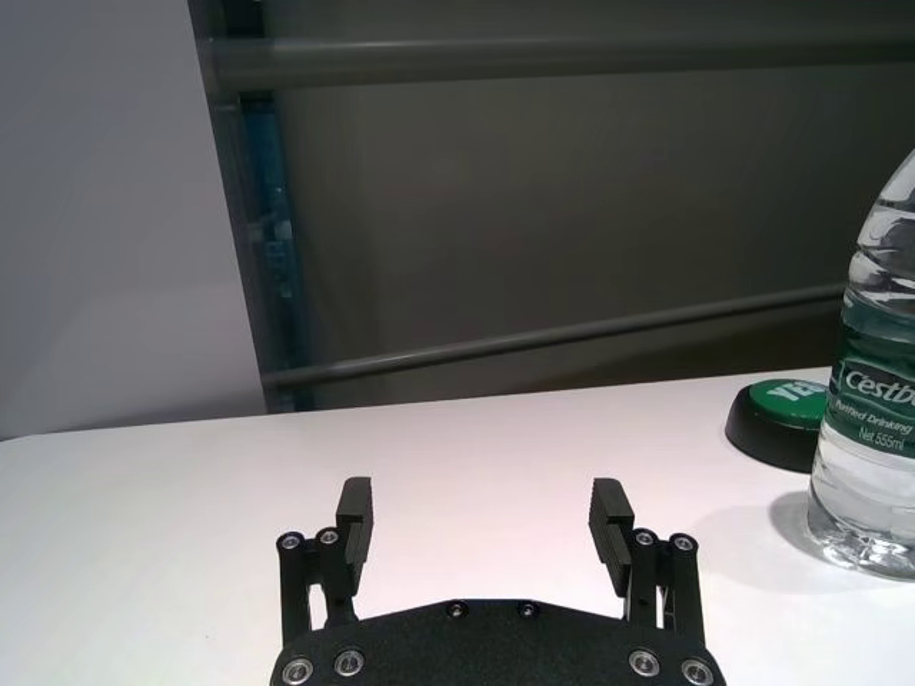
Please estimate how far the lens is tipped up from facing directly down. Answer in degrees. 71
